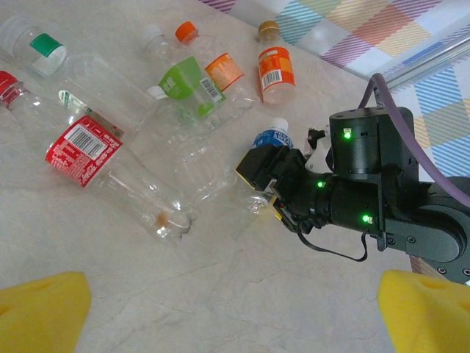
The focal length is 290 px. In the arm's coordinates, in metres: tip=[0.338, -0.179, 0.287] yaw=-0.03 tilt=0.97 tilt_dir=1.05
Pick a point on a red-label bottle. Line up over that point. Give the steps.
Red-label bottle: pixel (81, 151)
Going straight down, the gripper lands at: (85, 287)
Gap right in the image: about -0.034 m
Gap up in the image: about 0.121 m
Image right, in the arm's axes = (cos(yaw), sin(yaw)) = (cos(-0.03), sin(-0.03)) = (1.000, -0.030)
Image up, in the arm's axes = (-sin(yaw), cos(yaw)) = (0.030, 1.000)
Move = gap right * image right + gap up * image up = -0.034 * (1.000, -0.030) + 0.121 * (0.030, 1.000) = (-0.030, 0.122) m
Target = tip + move = (0.338, -0.179) + (-0.030, 0.122) = (0.308, -0.057) m
Length of the move = sqrt((-0.030)^2 + 0.122^2) = 0.126 m
Already lined up (within 0.02 m)? 0.126 >= 0.02, so no
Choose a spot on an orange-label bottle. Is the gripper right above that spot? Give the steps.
Orange-label bottle: pixel (223, 69)
Going straight down, the gripper lands at: (85, 287)
Gap right in the image: about 0.122 m
Gap up in the image: about 0.290 m
Image right, in the arm's axes = (cos(yaw), sin(yaw)) = (cos(-0.03), sin(-0.03)) = (1.000, -0.030)
Image up, in the arm's axes = (-sin(yaw), cos(yaw)) = (0.030, 1.000)
Move = gap right * image right + gap up * image up = 0.122 * (1.000, -0.030) + 0.290 * (0.030, 1.000) = (0.131, 0.286) m
Target = tip + move = (0.338, -0.179) + (0.131, 0.286) = (0.469, 0.107) m
Length of the move = sqrt(0.131^2 + 0.286^2) = 0.315 m
Lined up (within 0.02 m)? 0.315 >= 0.02, so no
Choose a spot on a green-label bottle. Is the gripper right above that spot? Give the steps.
Green-label bottle: pixel (183, 79)
Going straight down, the gripper lands at: (85, 287)
Gap right in the image: about 0.065 m
Gap up in the image: about 0.249 m
Image right, in the arm's axes = (cos(yaw), sin(yaw)) = (cos(-0.03), sin(-0.03)) = (1.000, -0.030)
Image up, in the arm's axes = (-sin(yaw), cos(yaw)) = (0.030, 1.000)
Move = gap right * image right + gap up * image up = 0.065 * (1.000, -0.030) + 0.249 * (0.030, 1.000) = (0.072, 0.247) m
Target = tip + move = (0.338, -0.179) + (0.072, 0.247) = (0.410, 0.068) m
Length of the move = sqrt(0.072^2 + 0.247^2) = 0.257 m
Lined up (within 0.02 m)? 0.257 >= 0.02, so no
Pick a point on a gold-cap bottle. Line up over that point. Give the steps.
Gold-cap bottle: pixel (276, 69)
Going straight down, the gripper lands at: (85, 287)
Gap right in the image: about 0.226 m
Gap up in the image: about 0.339 m
Image right, in the arm's axes = (cos(yaw), sin(yaw)) = (cos(-0.03), sin(-0.03)) = (1.000, -0.030)
Image up, in the arm's axes = (-sin(yaw), cos(yaw)) = (0.030, 1.000)
Move = gap right * image right + gap up * image up = 0.226 * (1.000, -0.030) + 0.339 * (0.030, 1.000) = (0.236, 0.332) m
Target = tip + move = (0.338, -0.179) + (0.236, 0.332) = (0.574, 0.153) m
Length of the move = sqrt(0.236^2 + 0.332^2) = 0.407 m
Already lined up (within 0.02 m)? 0.407 >= 0.02, so no
